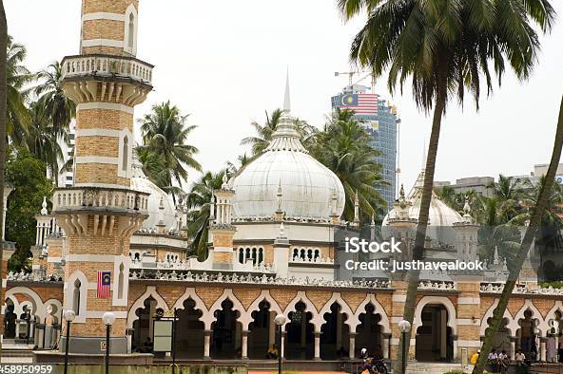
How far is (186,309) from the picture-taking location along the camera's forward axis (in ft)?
154

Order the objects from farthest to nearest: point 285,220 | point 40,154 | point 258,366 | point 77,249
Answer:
point 40,154
point 285,220
point 258,366
point 77,249

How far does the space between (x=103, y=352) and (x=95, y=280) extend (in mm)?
2579

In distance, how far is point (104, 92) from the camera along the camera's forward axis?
33.9 meters

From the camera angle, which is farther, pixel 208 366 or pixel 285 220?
pixel 285 220

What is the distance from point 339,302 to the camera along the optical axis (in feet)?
140

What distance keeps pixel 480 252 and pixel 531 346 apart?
7.19 meters

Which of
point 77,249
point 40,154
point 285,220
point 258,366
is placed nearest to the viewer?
point 77,249

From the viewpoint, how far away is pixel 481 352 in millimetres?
27709

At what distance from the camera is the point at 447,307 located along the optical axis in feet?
142

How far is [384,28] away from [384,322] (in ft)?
58.4

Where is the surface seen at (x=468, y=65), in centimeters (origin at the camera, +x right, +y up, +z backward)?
(577, 375, -2890)

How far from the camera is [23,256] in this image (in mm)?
58897

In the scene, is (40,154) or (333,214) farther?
(40,154)

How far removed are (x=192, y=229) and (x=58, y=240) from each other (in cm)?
2017

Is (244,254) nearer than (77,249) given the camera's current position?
No

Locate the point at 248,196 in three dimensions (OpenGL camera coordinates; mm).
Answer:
(-1859, -566, -52999)

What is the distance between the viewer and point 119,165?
1340 inches

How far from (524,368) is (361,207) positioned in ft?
81.5

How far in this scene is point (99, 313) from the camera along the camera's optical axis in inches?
1325

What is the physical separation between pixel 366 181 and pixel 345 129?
651cm

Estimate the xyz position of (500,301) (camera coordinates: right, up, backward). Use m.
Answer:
(6.53, -3.42, -27.87)

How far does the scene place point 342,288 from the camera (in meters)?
42.5
